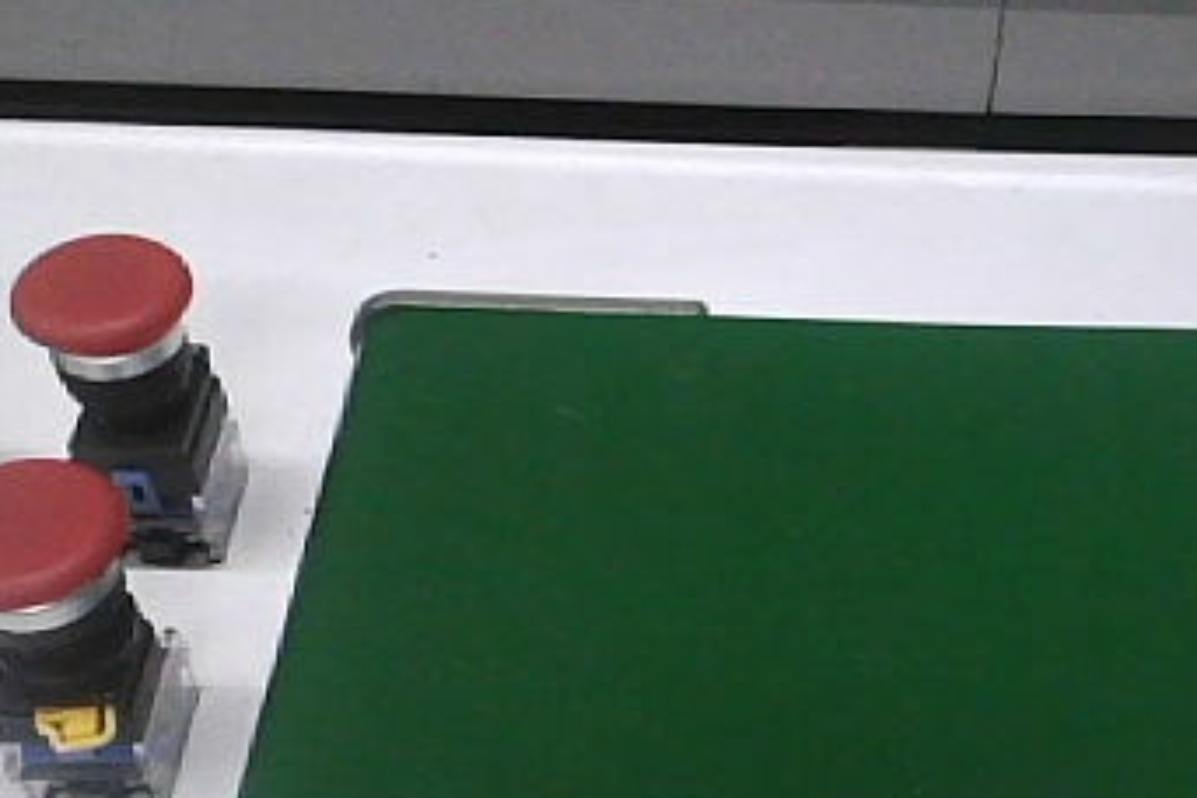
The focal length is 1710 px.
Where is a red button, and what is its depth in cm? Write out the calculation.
Pixel: (103, 295)
Endpoints: (12, 295), (190, 295)
Size in pixels = 190 - 12 = 178 px
Actual size ≈ 3.7 cm
Depth = focal length · actual size / size in pixels = 1710 · 3.7 / 178 = 35.5 cm
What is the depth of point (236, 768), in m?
0.39
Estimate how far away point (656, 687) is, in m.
0.32
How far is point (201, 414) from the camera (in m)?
0.41
